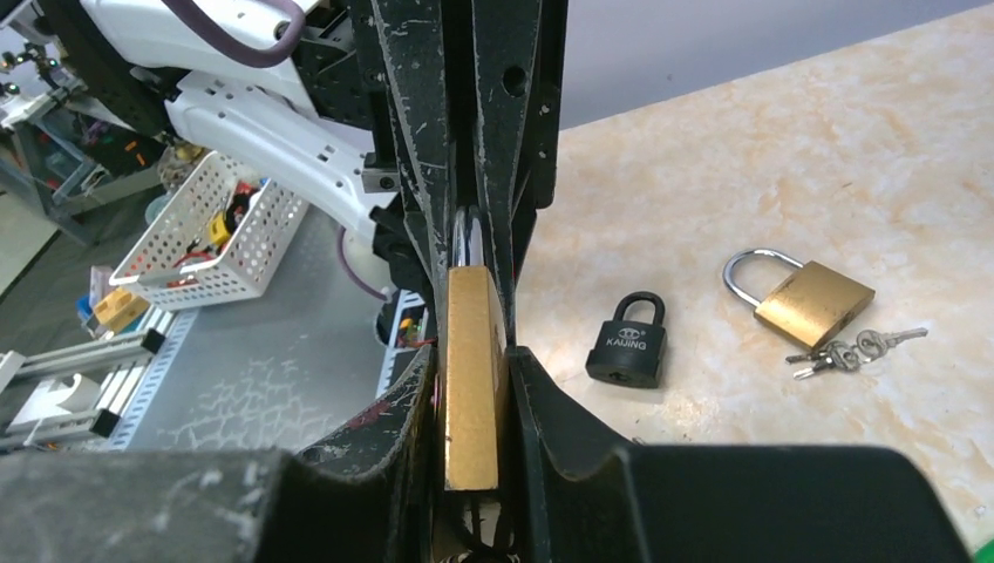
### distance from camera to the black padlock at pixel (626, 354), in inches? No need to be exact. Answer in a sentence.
Seen from the camera, the black padlock at pixel (626, 354) lies at a depth of 16 inches.

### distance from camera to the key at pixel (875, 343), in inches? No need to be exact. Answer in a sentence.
Seen from the camera, the key at pixel (875, 343) lies at a depth of 14 inches.

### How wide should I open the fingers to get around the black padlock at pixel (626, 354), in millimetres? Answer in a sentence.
In reality, the black padlock at pixel (626, 354) is 51 millimetres wide.

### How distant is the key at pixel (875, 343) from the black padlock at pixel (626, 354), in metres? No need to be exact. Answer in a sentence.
Measured point to point, the black padlock at pixel (626, 354) and the key at pixel (875, 343) are 0.17 metres apart.

